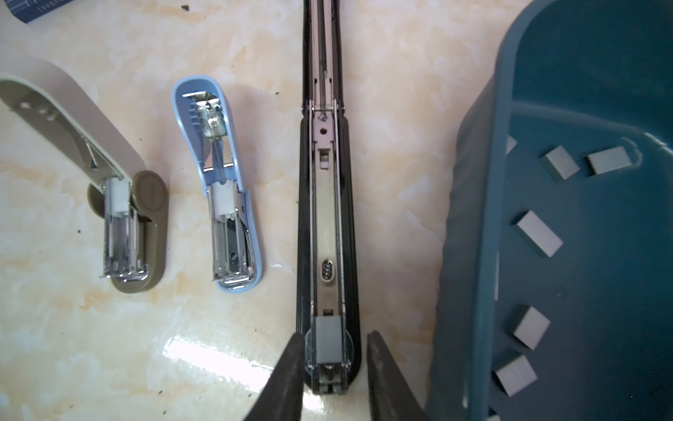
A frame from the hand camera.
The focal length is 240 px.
Would a coin placed midway between the olive stapler at [127, 204] and the long black stapler at [328, 218] be on the left of the long black stapler at [328, 218] in the photo?
Options: no | yes

yes

Would pulling the olive stapler at [127, 204] to the left bring it closer to the centre of the photo?
Options: yes | no

no

